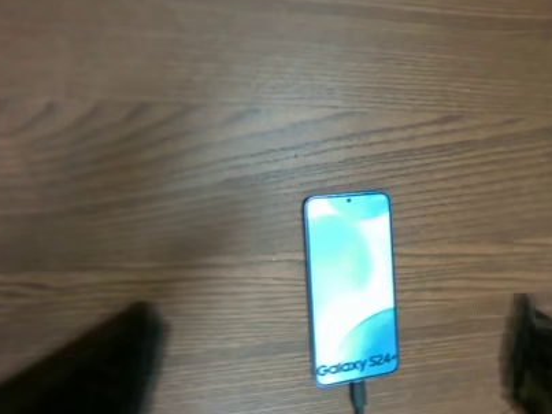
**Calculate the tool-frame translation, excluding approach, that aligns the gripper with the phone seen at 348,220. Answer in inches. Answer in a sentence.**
The alignment correction needed for the phone seen at 348,220 in gripper coordinates is 0.3 in right and 5.2 in down.

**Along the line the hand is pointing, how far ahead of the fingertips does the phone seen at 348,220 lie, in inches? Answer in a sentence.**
Measured along the approach axis, the fingertips are short of the phone seen at 348,220 by 9.7 in.

